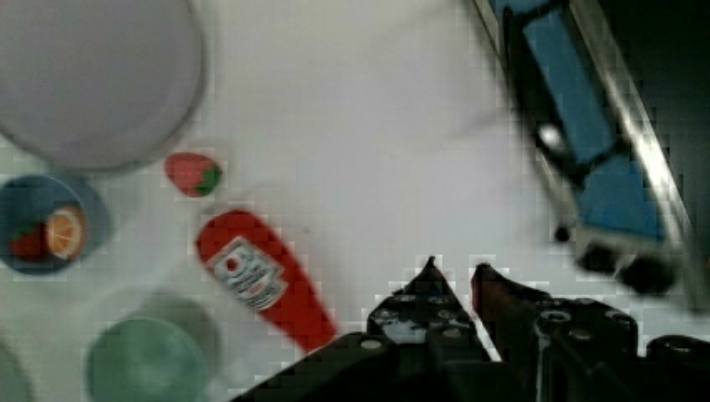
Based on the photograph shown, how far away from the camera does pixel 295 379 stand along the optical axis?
93mm

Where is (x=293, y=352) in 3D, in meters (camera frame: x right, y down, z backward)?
(-0.072, 0.163, -0.542)

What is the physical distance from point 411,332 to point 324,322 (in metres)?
0.420

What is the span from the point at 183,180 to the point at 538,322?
0.459 m

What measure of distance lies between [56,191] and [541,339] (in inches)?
20.97

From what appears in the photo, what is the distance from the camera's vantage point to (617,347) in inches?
4.23

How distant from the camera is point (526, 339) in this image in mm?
133

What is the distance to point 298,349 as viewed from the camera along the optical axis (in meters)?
0.539

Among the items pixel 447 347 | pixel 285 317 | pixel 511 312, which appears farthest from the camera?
pixel 285 317

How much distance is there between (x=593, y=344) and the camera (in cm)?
10.9

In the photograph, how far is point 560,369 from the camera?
0.384ft

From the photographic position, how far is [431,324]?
118 mm

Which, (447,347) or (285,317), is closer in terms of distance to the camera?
(447,347)

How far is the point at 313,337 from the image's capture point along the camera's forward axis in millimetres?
517

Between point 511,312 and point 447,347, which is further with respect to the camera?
point 511,312

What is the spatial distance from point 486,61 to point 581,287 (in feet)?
0.835

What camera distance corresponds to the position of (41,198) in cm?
52.5

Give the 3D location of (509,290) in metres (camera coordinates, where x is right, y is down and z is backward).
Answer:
(0.043, 0.027, -0.150)

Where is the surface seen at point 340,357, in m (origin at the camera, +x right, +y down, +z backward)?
(-0.004, 0.031, -0.101)

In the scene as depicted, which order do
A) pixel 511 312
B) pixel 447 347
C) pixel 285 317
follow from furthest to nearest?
pixel 285 317
pixel 511 312
pixel 447 347

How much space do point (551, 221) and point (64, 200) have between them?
0.497 metres
